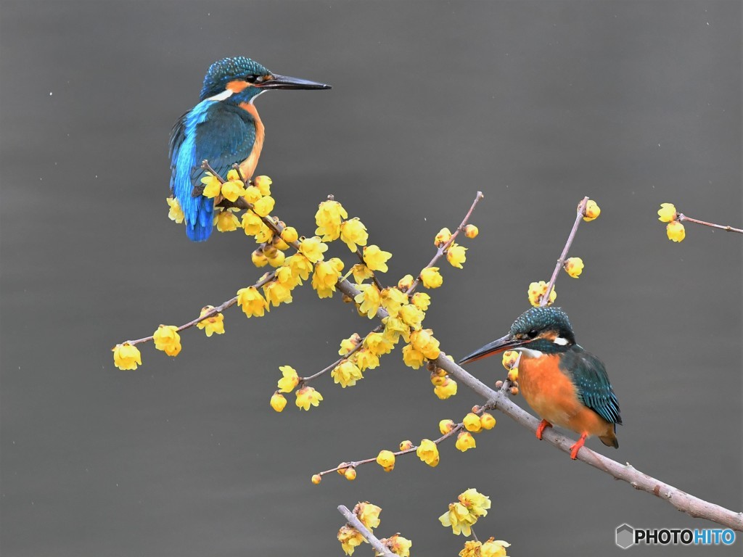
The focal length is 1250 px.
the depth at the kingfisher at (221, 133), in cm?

82.6 cm

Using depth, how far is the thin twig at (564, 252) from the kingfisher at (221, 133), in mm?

247 mm

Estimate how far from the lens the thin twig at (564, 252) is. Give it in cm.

72.4 cm

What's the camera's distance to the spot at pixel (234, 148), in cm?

82.4 cm

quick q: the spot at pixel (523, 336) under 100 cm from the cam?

yep

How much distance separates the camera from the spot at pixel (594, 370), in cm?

76.5 cm

